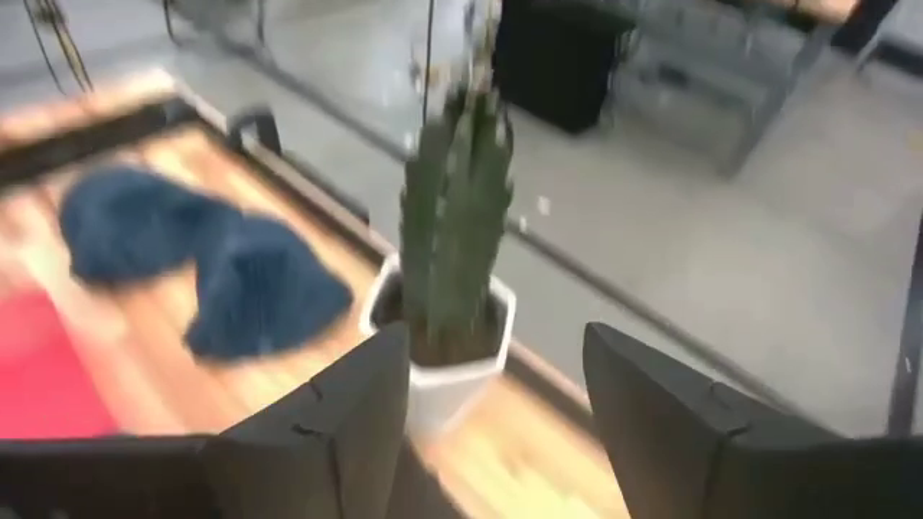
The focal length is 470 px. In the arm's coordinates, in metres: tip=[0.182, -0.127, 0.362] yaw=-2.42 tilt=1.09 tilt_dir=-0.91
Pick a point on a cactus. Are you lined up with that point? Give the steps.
Cactus: pixel (455, 247)
Where the gripper would land if it went straight down: below the picture
Gap right in the picture ≈ 0.003 m
Gap up in the picture ≈ 0.146 m
Picture right, in the arm's axes = (cos(yaw), sin(yaw)) = (cos(-2.42), sin(-2.42)) = (-0.751, -0.661)
Picture up, in the arm's axes = (-sin(yaw), cos(yaw)) = (0.661, -0.751)
Move = gap right × picture right + gap up × picture up = 0.003 × (-0.751, -0.661) + 0.146 × (0.661, -0.751) = (0.094, -0.112) m
Target = tip + move = (0.182, -0.127) + (0.094, -0.112) = (0.276, -0.239) m
Distance to move = √(0.094² + (-0.112)²) = 0.146 m
Lined up (within 0.02 m)? 0.146 ≥ 0.02, so no
